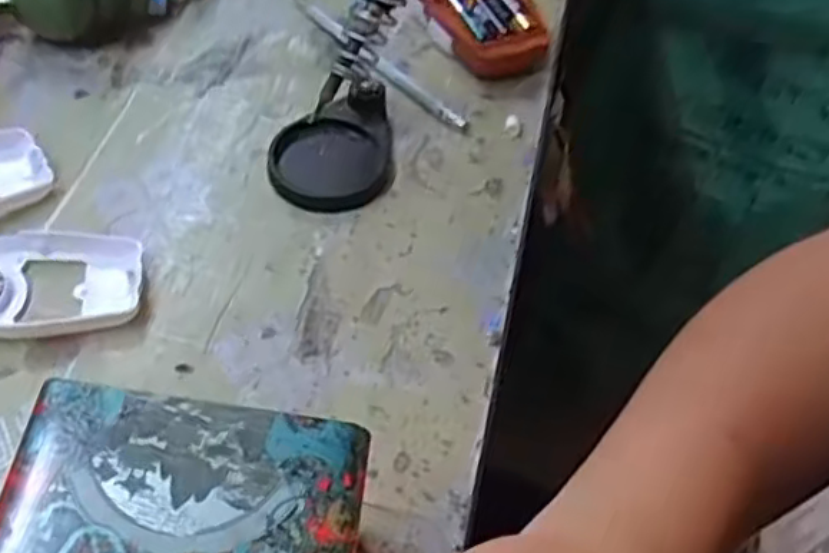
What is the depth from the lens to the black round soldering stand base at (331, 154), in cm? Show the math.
Edge pixels: (350, 80), (350, 211)
True span across the view: about 7.4 cm
Apparent span = 211 - 80 = 131 px
Focal length: about 840 px
Distance from the camera = focal length * true span / apparent span = 840 * 7.4 / 131 = 47.5 cm
